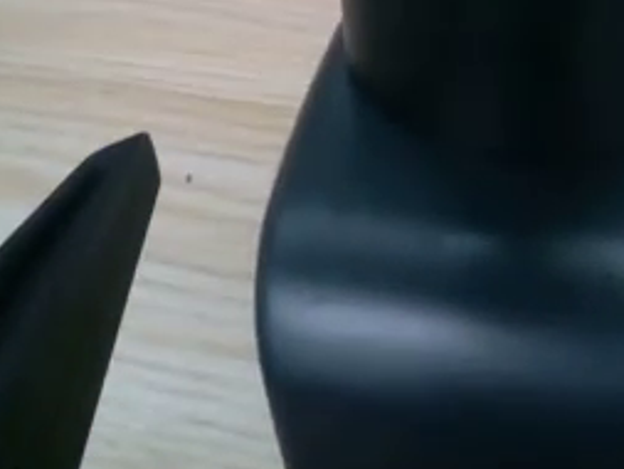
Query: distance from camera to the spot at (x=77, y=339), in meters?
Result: 0.100m
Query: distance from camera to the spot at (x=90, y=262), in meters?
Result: 0.104m
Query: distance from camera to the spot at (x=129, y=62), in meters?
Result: 0.292m
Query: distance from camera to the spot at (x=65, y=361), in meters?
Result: 0.097m
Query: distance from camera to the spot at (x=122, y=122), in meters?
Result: 0.267m
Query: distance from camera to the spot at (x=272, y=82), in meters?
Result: 0.272m
